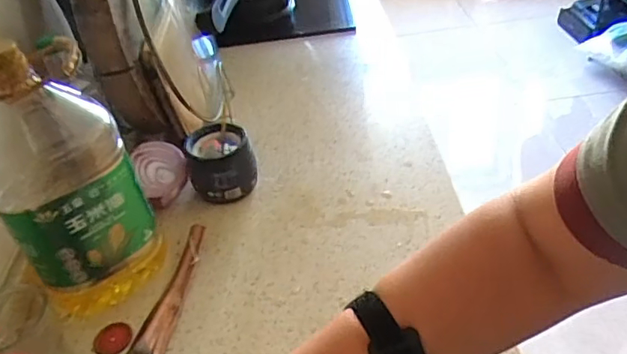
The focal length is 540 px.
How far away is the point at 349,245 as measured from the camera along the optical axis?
0.757 meters

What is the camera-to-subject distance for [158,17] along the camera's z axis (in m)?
0.934

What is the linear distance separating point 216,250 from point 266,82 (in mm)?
483

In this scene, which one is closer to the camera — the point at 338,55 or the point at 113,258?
the point at 113,258

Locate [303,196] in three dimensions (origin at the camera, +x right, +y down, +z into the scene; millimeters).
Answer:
(-16, 30, 854)

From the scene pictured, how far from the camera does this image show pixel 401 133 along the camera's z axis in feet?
3.073

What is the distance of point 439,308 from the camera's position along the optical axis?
0.361 metres

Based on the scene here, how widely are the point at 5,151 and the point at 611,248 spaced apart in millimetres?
581

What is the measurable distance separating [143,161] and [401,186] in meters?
0.404

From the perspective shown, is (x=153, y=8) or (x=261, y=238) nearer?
(x=261, y=238)

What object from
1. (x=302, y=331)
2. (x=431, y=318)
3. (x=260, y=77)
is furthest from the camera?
(x=260, y=77)

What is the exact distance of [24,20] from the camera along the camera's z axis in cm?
85.0

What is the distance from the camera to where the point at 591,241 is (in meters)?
0.317

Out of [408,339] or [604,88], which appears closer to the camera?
[408,339]

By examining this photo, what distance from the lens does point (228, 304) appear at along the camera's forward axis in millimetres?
701

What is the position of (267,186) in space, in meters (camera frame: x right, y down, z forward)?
(-0.075, 0.015, 0.878)

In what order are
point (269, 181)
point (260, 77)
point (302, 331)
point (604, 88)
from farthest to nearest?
1. point (604, 88)
2. point (260, 77)
3. point (269, 181)
4. point (302, 331)

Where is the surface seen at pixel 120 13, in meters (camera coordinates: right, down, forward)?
(-0.280, -0.237, 0.789)

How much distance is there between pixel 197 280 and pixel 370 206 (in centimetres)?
27.0

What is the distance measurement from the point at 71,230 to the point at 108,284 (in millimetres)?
117

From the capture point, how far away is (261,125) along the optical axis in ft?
3.349

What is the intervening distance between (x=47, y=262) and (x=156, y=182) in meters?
0.221

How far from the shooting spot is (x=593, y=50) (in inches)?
93.94
